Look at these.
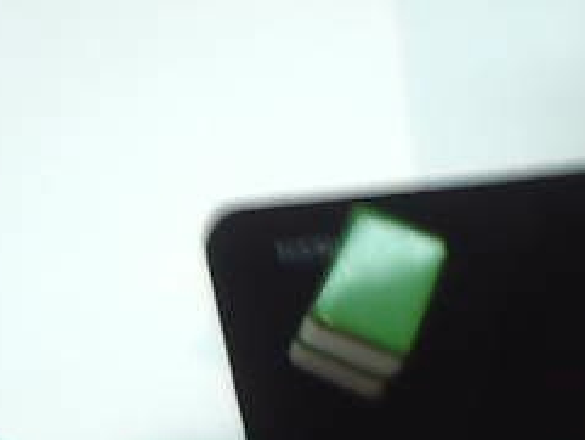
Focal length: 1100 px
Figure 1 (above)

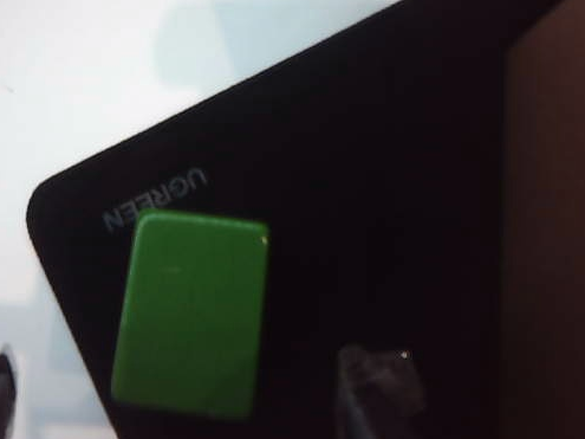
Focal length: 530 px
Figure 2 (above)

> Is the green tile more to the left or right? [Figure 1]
Right
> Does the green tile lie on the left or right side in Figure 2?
Left
